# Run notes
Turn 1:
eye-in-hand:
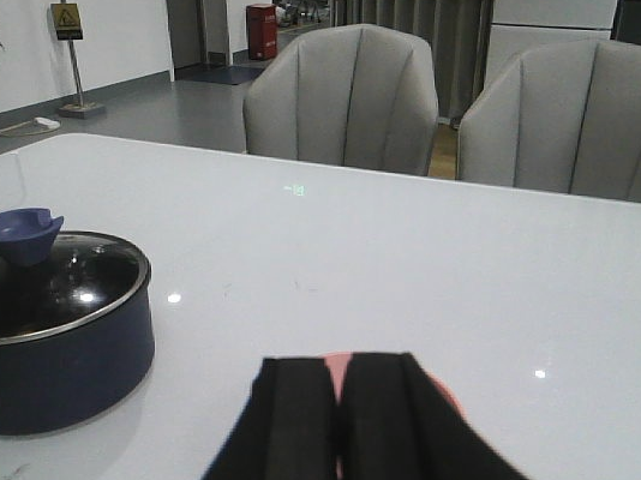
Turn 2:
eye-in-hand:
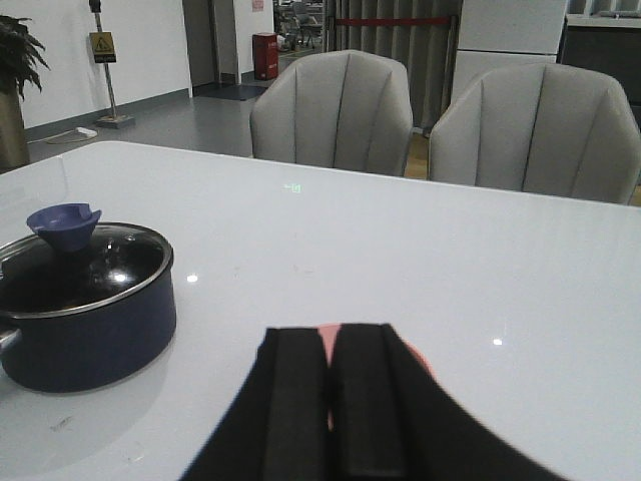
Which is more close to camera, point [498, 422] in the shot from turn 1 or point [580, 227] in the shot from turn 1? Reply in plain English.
Point [498, 422] in the shot from turn 1 is nearer the lens.

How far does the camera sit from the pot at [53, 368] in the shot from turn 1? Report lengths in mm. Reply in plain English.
It's roughly 410 millimeters from the lens.

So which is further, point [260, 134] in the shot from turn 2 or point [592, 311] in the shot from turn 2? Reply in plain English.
It would be point [260, 134] in the shot from turn 2.

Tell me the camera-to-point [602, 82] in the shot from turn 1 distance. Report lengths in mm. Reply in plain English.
Around 1239 millimeters.

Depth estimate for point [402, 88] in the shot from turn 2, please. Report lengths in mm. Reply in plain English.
The camera is 1349 millimeters from point [402, 88] in the shot from turn 2.

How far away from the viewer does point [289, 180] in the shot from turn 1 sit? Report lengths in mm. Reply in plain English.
I'd estimate 935 millimeters.

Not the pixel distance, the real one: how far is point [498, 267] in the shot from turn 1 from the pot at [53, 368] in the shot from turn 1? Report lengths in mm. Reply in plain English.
Straight line: 475 millimeters.

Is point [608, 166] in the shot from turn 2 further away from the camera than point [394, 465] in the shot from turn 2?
Yes

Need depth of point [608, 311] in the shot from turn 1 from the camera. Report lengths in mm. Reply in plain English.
Roughly 596 millimeters from the viewpoint.

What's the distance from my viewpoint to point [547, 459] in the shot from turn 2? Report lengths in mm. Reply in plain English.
About 382 millimeters from the camera.

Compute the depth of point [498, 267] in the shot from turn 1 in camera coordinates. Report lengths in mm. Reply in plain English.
Estimated at 679 millimeters.

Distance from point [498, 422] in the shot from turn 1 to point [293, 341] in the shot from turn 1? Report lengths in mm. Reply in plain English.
About 192 millimeters, straight-line.

